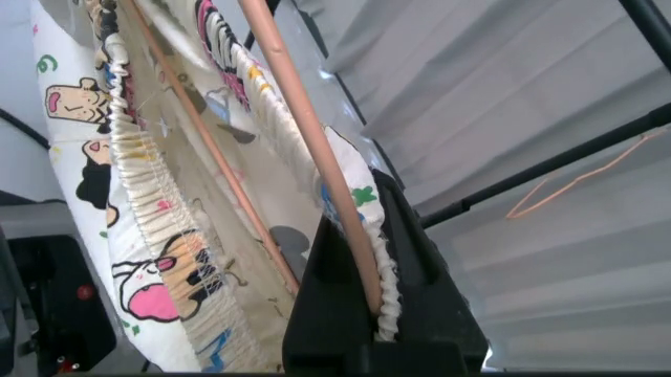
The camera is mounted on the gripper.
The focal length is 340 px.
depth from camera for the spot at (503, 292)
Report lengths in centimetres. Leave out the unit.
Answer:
141.5
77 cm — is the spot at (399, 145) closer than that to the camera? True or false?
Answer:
False
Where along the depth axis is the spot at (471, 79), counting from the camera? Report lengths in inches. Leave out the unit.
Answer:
51.2
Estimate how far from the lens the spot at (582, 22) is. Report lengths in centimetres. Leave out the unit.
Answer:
97.6
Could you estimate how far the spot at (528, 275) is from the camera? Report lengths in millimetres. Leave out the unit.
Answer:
1309
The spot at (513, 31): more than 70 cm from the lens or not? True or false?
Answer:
True
